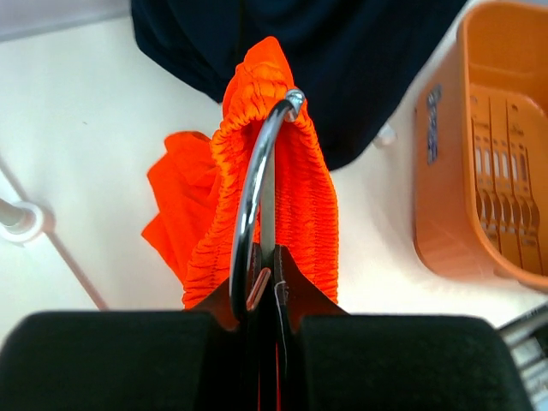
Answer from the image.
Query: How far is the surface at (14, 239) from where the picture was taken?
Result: 422 millimeters
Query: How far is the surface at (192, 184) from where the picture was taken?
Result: 486 millimeters
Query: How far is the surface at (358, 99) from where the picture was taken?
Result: 344 millimeters
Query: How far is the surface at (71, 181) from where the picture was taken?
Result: 479 millimeters
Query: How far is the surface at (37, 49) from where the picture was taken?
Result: 540 millimeters
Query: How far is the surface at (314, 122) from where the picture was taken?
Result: 412 millimeters
